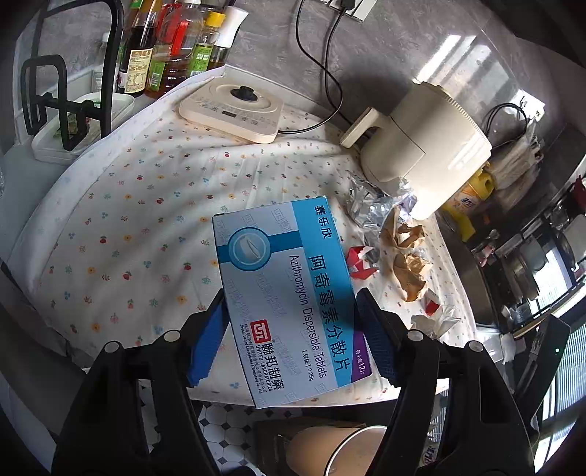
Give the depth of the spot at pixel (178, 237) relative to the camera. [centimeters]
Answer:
19.4 cm
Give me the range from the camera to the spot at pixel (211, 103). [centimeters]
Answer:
32.0 cm
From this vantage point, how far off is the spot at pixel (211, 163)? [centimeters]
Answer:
27.0 cm
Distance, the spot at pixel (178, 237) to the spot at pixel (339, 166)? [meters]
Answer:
0.329 m
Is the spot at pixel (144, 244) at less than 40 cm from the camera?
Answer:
Yep
